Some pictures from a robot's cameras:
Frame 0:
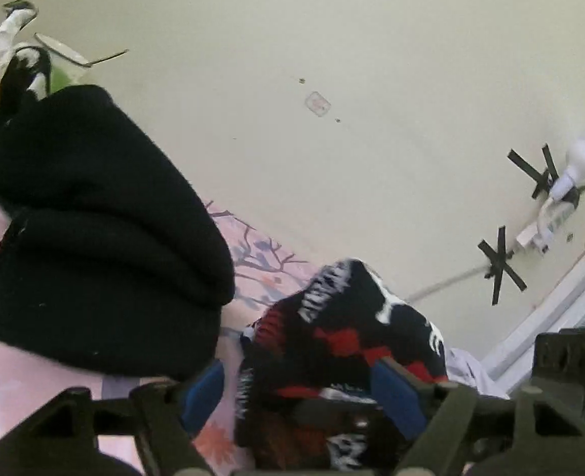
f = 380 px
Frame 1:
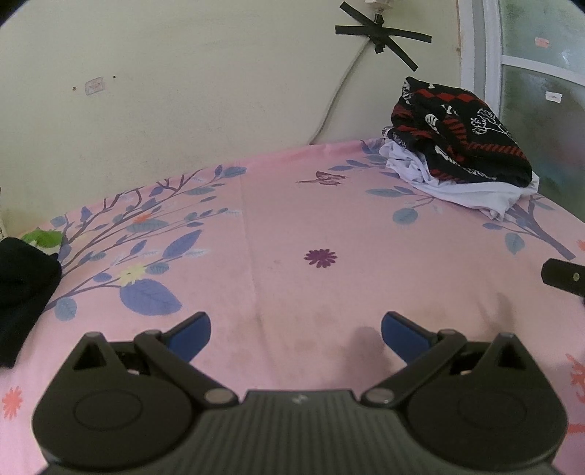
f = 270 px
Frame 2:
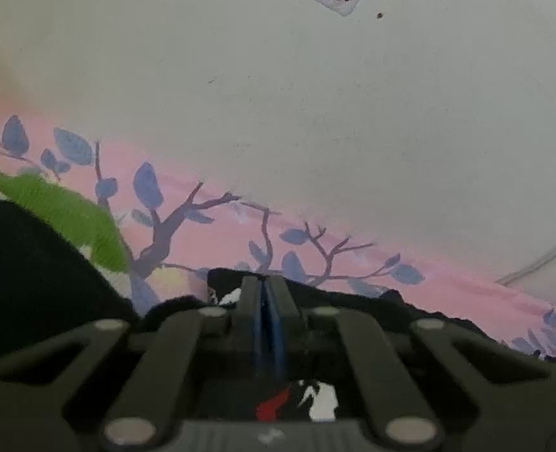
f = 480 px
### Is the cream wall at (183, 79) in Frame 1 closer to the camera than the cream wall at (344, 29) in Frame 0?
Yes.

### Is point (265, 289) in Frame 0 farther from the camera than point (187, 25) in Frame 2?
Yes.

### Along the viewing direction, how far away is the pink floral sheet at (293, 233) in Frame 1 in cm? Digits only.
26.3

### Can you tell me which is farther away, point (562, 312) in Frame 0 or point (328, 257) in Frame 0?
point (562, 312) in Frame 0

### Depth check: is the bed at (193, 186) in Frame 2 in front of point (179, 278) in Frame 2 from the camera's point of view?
No.

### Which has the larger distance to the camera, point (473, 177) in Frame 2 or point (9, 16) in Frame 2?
point (473, 177) in Frame 2

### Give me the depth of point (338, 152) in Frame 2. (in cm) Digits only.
42.5

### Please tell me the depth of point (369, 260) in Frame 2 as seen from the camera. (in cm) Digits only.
48.7

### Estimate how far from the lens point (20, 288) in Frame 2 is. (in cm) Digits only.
16.4

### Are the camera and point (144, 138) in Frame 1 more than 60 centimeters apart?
No.

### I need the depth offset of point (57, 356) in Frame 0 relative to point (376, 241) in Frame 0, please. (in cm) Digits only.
-47.8

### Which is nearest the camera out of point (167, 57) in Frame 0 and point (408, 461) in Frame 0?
point (408, 461) in Frame 0

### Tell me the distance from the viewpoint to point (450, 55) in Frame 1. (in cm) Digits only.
43.8

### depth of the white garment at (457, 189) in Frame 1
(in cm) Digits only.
29.1

